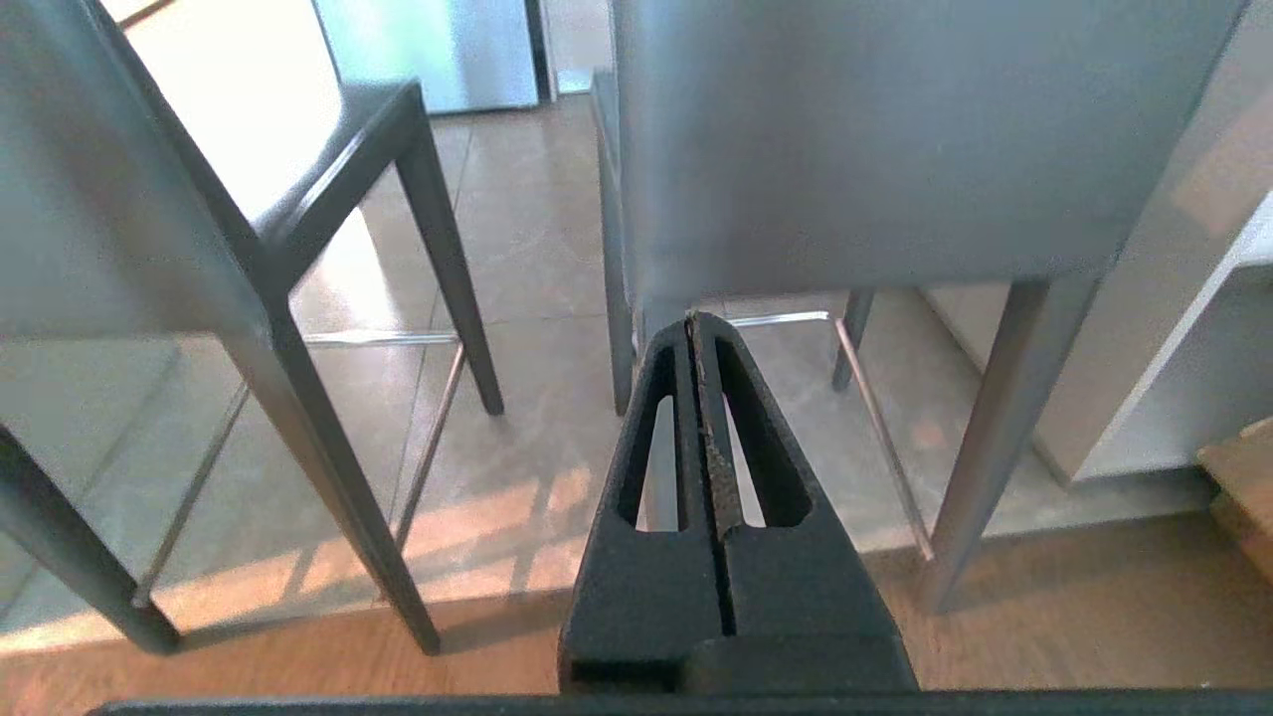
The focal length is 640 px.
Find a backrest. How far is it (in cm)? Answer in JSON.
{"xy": [912, 142], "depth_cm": 40.1}
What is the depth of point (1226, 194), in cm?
61.1
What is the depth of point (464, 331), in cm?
95.3
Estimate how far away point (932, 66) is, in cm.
36.9
